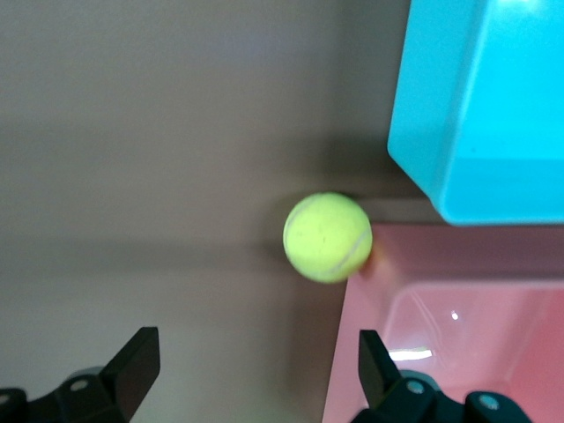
If the image were rotated a full 360 degrees, which side would the blue bin seen at 477,131 be on, left or right?
Answer:
right
Which direction, left or right, in the camera's frame, would you tell someone to slide the tennis ball so it sits level with the gripper side to side?
Answer:
left
